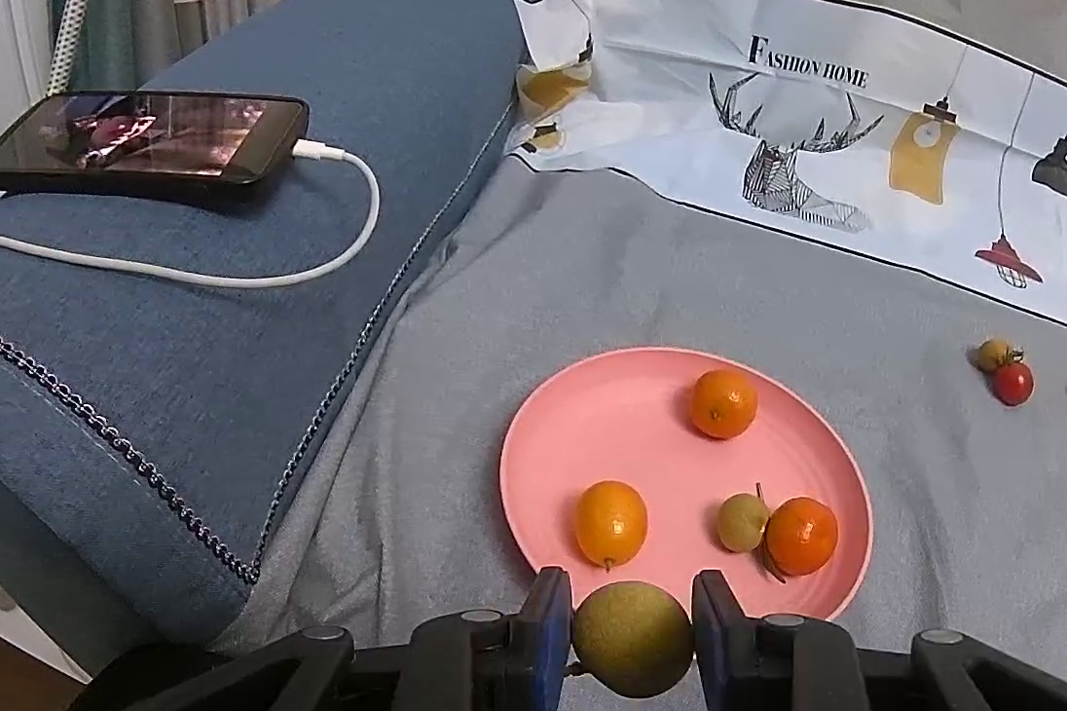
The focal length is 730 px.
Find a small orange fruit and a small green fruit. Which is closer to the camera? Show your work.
Small orange fruit: at (721, 394), depth ≈ 40.2 cm
Small green fruit: at (630, 627), depth ≈ 12.8 cm
Depths: 12.8 < 40.2
Answer: small green fruit
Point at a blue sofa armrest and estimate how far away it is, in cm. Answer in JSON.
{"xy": [116, 438], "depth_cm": 19.4}
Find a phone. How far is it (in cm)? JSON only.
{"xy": [192, 148], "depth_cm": 25.0}
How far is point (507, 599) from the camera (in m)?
0.322
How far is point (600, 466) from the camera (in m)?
0.383
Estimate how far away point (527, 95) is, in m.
0.624
